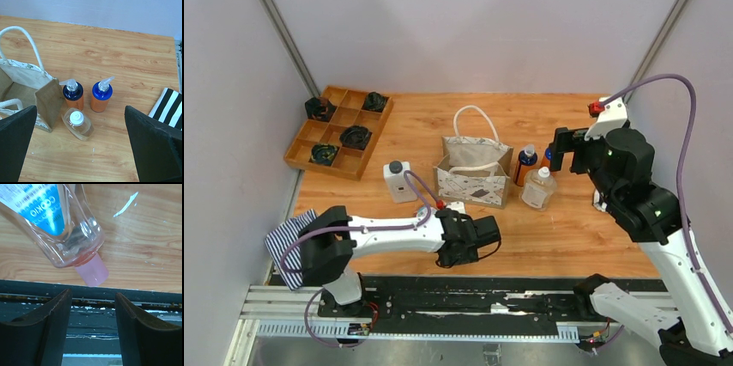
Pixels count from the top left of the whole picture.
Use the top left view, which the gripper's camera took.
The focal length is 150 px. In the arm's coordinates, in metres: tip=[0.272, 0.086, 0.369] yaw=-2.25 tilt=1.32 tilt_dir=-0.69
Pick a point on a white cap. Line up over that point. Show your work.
White cap: pixel (78, 123)
Where the gripper would land: (82, 145)
Gap right in the image ≈ -0.008 m
Gap up in the image ≈ 0.027 m
Image right, in the arm's axes = (cos(yaw), sin(yaw)) = (cos(-2.25), sin(-2.25)) = (-0.628, -0.778)
Image up, in the arm's axes = (-sin(yaw), cos(yaw)) = (0.778, -0.628)
Move = gap right × image right + gap up × image up = -0.008 × (-0.628, -0.778) + 0.027 × (0.778, -0.628) = (0.026, -0.011) m
Target = tip + move = (0.272, 0.086) + (0.026, -0.011) = (0.298, 0.075) m
Length of the move = √(0.026² + (-0.011)²) = 0.028 m
Already lined up (within 0.02 m)? 0.028 ≥ 0.02, so no
